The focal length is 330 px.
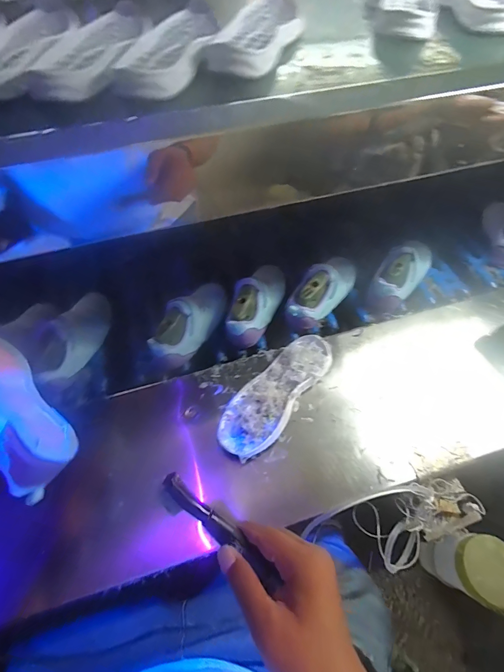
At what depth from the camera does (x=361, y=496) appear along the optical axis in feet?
1.42

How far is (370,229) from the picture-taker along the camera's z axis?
2.858ft

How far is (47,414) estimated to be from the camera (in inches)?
13.36

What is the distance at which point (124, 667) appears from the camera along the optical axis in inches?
17.37

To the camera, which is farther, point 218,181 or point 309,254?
point 309,254

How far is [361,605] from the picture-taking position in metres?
0.46

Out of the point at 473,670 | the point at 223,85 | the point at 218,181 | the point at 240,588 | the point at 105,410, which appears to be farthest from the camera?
the point at 473,670

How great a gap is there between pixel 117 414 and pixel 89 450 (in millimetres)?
67

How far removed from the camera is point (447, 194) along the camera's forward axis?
0.78 meters

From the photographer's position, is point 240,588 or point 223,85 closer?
point 240,588

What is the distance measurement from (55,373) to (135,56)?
42.8cm

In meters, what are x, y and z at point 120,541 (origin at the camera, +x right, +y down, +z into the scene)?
(-0.211, 0.330, 0.538)

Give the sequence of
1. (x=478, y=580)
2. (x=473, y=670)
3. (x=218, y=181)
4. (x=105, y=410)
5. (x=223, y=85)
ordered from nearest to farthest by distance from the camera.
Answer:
(x=223, y=85)
(x=478, y=580)
(x=105, y=410)
(x=218, y=181)
(x=473, y=670)

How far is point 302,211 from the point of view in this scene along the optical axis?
0.86 meters

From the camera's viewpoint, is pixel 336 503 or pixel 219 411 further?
pixel 219 411

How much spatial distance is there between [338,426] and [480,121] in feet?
2.07

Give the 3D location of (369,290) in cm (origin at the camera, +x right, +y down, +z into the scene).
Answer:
(22.2, -8.6, 62.9)

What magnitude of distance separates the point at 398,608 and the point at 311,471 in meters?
0.78

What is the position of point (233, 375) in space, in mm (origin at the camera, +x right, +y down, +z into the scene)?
(-29, 62, 528)

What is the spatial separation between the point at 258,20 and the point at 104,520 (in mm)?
718

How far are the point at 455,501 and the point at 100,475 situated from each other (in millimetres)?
531

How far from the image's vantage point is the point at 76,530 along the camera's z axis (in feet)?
1.65

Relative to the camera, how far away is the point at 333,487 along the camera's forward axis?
44.4 cm
